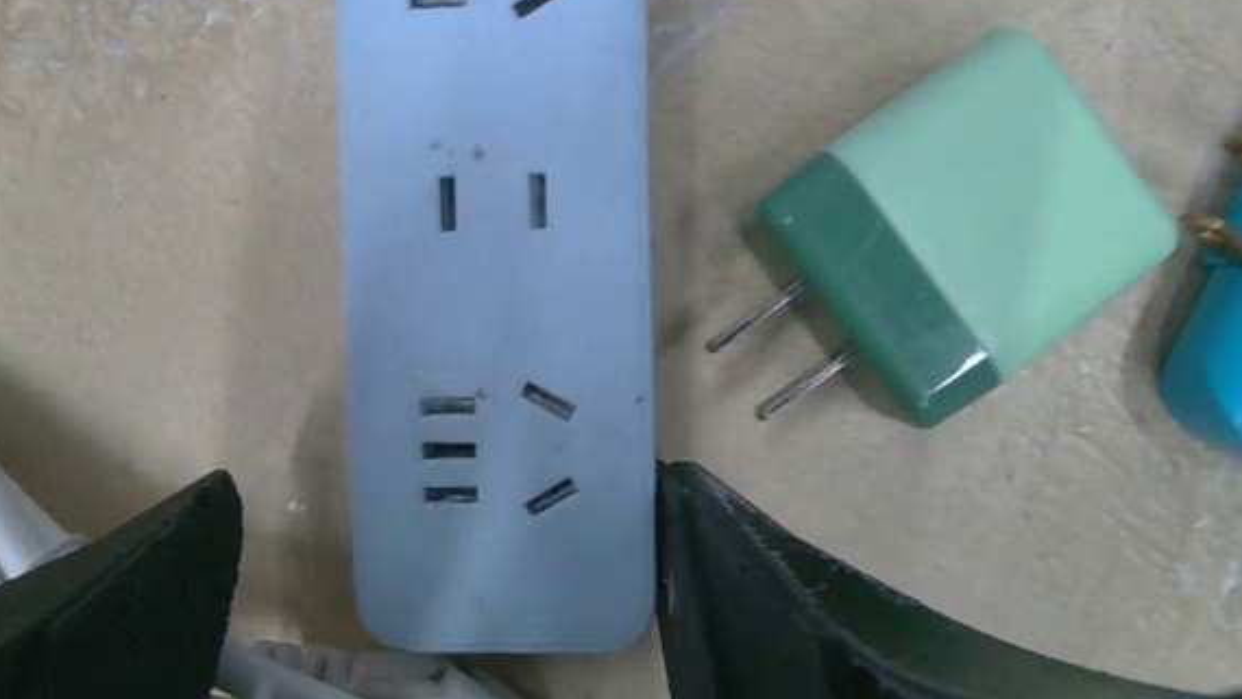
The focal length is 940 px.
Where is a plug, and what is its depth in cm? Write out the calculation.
Position in the image: (970, 221)
Opposite edges: (837, 142), (1007, 377)
Size in pixels = √((1007 − 837)² + (377 − 142)²) = 290 px
Physical size ≈ 4.0 cm
Depth = focal length × physical size / size in pixels = 940 × 4.0 / 290 = 13.0 cm
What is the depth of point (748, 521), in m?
0.113
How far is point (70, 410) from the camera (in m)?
0.167
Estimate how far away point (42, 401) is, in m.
0.167
